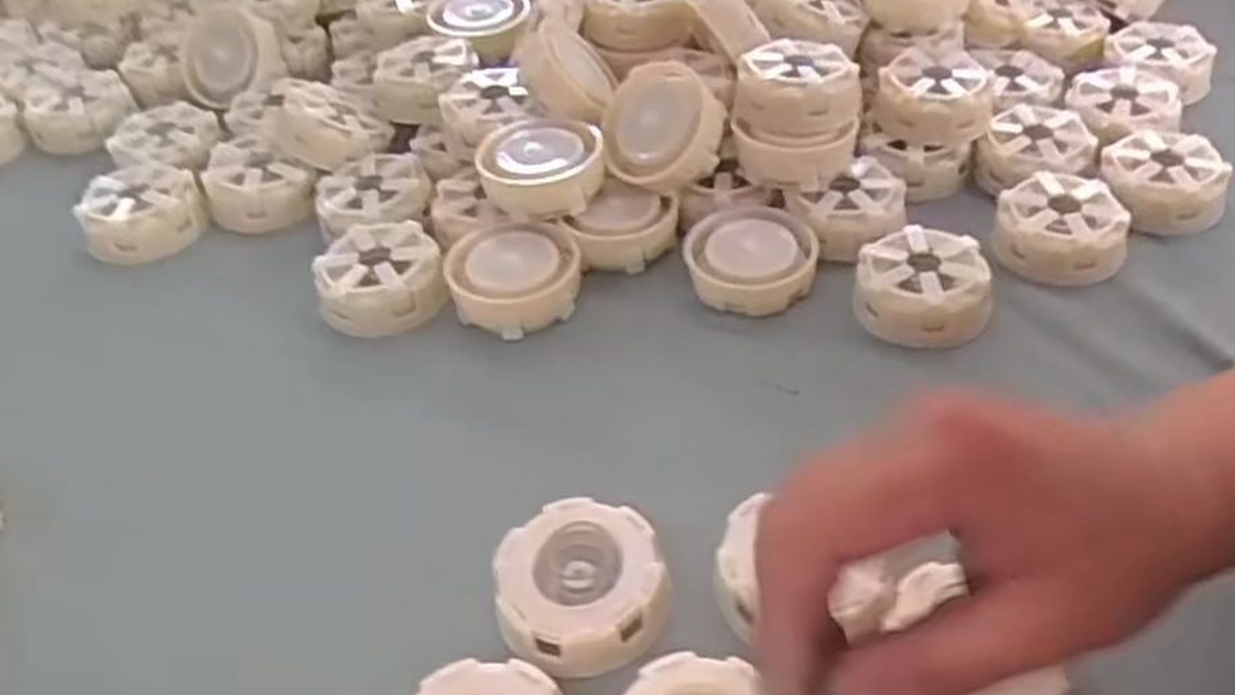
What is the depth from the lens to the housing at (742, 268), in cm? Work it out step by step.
Edge pixels: (681, 254), (819, 254)
True size across the line of sight ≈ 6.9 cm
Size in the image = 819 - 681 = 138 px
Focal length ≈ 1050 px
Depth = focal length * true size / size in the image = 1050 * 6.9 / 138 = 52.5 cm
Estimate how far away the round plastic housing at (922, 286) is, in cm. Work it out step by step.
Edge pixels: (852, 289), (992, 289)
True size across the line of sight ≈ 6.6 cm
Size in the image = 992 - 852 = 140 px
Depth = focal length * true size / size in the image = 1050 * 6.6 / 140 = 49.5 cm
